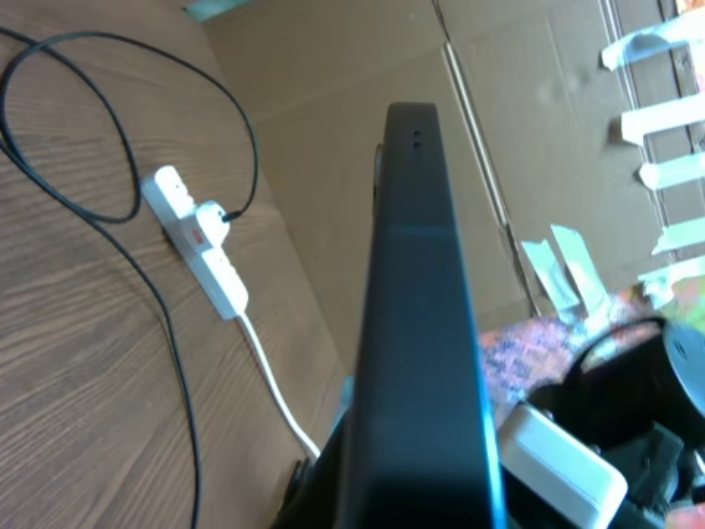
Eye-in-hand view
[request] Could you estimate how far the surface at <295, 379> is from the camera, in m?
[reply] 0.799 meters from the camera.
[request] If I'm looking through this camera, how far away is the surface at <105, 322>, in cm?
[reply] That's 43.7 centimeters.
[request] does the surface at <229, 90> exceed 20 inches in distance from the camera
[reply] yep
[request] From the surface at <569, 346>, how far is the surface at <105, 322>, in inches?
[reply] Looks like 37.2 inches.
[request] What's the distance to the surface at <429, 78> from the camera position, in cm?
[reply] 93.2 centimeters from the camera.
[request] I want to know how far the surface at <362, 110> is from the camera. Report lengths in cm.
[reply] The depth is 96.5 centimeters.
